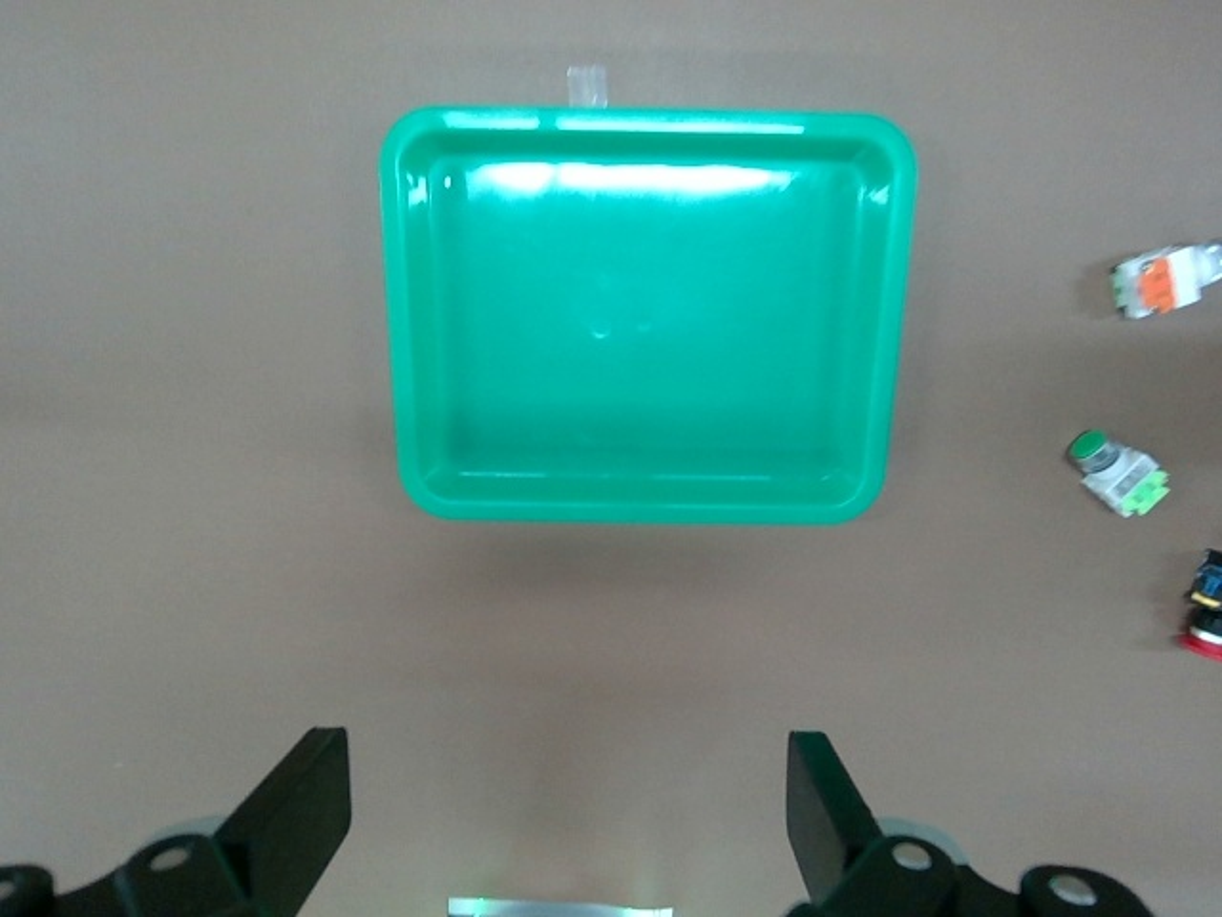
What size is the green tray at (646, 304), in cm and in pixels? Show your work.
Real size: about 32.9 cm
Edges: (390, 313), (900, 318)
Apparent size = sqrt((900 - 390)^2 + (318 - 313)^2) = 510 px
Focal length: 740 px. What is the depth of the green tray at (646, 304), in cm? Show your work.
Depth = focal length * real size / apparent size = 740 * 32.9 / 510 = 47.7 cm
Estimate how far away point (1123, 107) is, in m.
0.47
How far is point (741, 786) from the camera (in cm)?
60.6
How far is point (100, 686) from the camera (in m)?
0.58
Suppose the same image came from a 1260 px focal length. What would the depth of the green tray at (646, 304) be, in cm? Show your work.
Depth = focal length * real size / apparent size = 1260 * 32.9 / 510 = 81.3 cm
